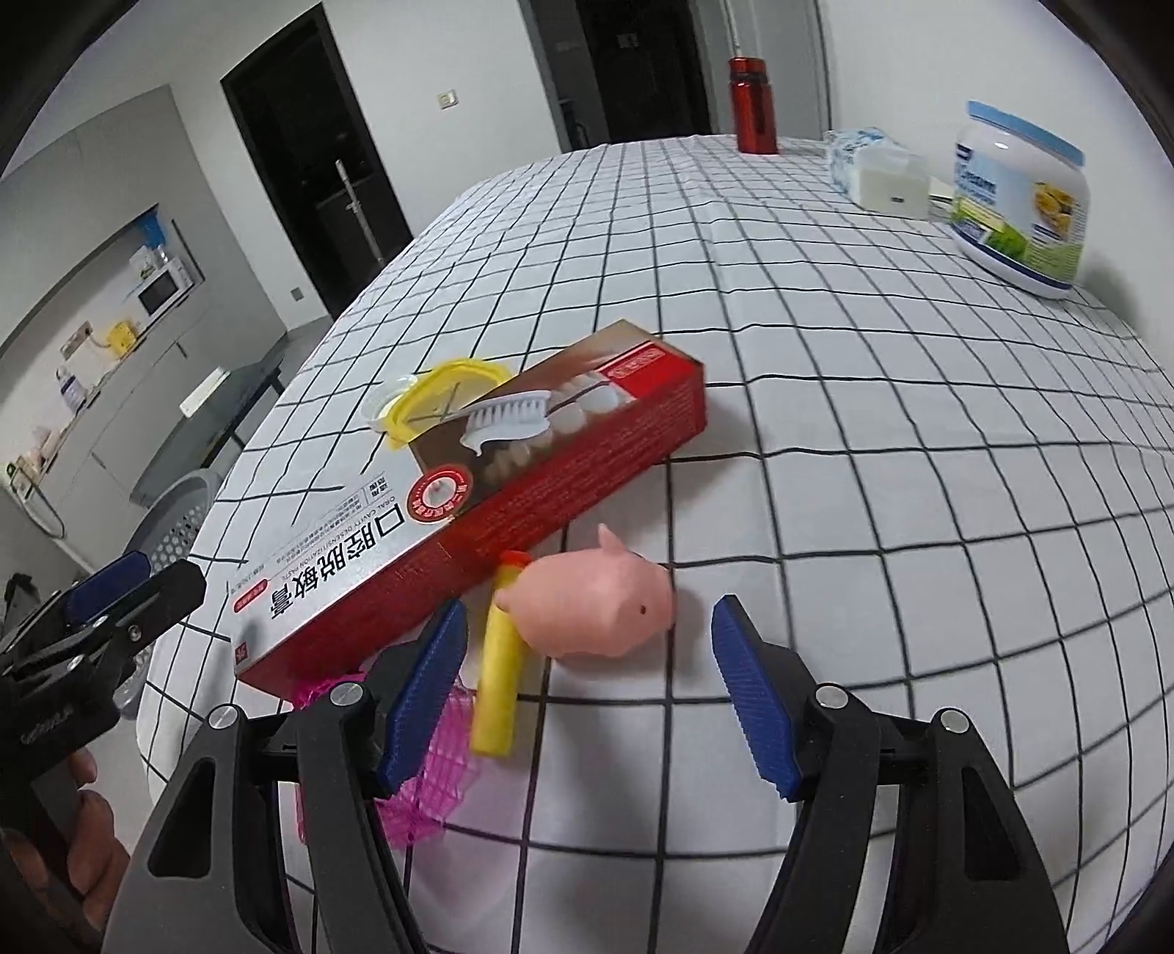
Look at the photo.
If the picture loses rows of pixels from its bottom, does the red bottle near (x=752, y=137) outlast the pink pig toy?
Yes

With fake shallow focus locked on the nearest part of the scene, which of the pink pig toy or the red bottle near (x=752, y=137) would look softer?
The red bottle

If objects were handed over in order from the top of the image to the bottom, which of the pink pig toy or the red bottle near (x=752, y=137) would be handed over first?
The red bottle

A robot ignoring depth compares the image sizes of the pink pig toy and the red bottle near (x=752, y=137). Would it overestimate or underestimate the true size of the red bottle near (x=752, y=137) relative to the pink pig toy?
Underestimate

